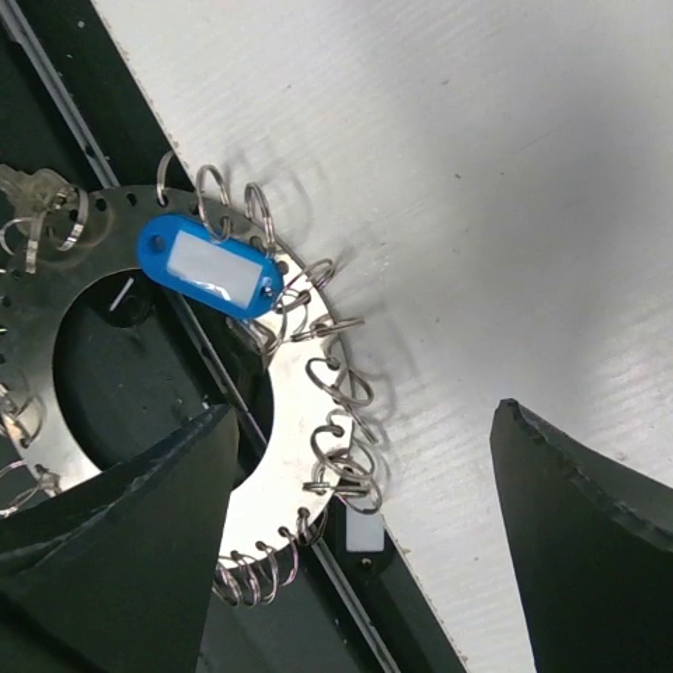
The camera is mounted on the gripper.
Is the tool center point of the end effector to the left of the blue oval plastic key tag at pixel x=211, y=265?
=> no
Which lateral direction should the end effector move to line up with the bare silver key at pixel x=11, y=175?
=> left
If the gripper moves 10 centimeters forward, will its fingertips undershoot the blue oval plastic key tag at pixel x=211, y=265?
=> no
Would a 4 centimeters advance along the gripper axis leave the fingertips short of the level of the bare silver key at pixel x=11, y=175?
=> yes
